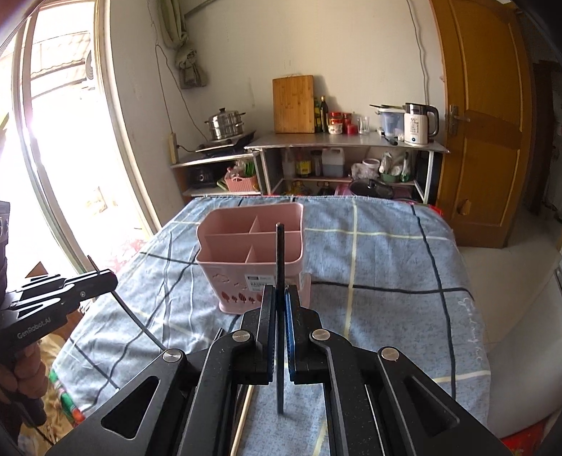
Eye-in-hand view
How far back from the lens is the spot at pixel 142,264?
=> 472 mm
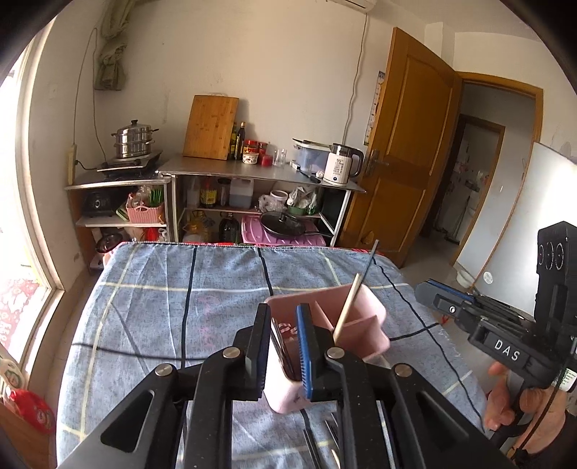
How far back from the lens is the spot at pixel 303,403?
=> 251 mm
